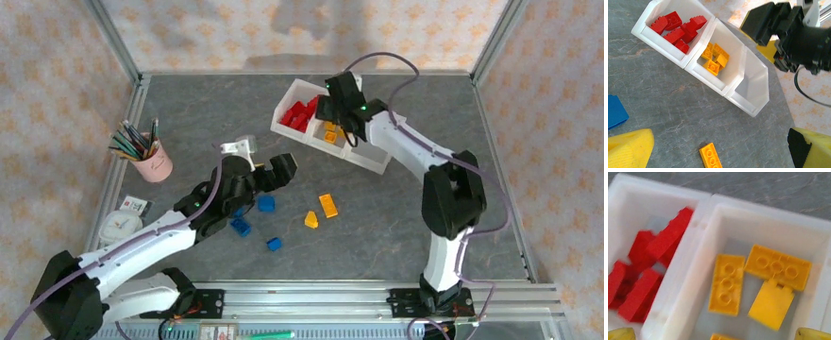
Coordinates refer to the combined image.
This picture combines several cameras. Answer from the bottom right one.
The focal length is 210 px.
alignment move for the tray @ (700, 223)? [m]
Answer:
Move 0.013 meters to the left and 0.016 meters up.
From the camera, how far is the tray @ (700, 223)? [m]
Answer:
That's 0.197 meters.
